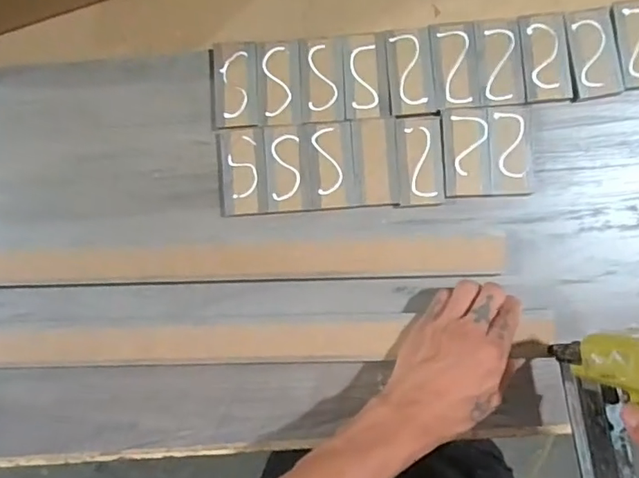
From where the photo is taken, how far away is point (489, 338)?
0.39 m

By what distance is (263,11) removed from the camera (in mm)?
499

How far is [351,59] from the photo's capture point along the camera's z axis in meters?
0.48

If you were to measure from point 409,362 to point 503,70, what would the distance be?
0.910 ft

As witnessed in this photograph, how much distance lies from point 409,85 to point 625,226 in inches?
9.16

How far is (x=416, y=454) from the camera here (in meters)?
0.37

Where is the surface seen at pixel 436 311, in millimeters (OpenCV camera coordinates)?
(96, 59, 423)

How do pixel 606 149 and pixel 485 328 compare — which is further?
pixel 606 149

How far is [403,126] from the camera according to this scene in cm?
47.3

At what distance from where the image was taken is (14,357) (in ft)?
1.54

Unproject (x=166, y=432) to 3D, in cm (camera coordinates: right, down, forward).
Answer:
(-14.0, 17.7, 47.1)

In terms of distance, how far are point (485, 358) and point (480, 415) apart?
0.04 m

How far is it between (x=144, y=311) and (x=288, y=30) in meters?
0.30

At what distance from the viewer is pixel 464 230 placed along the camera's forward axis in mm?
464

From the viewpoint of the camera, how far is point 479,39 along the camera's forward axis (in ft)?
1.55

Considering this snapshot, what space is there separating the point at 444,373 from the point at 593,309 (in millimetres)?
168

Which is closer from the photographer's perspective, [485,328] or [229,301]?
[485,328]

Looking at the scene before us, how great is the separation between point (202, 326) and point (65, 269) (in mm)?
131

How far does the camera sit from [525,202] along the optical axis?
466mm

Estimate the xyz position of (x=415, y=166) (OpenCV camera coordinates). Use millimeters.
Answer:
(88, -66, 468)
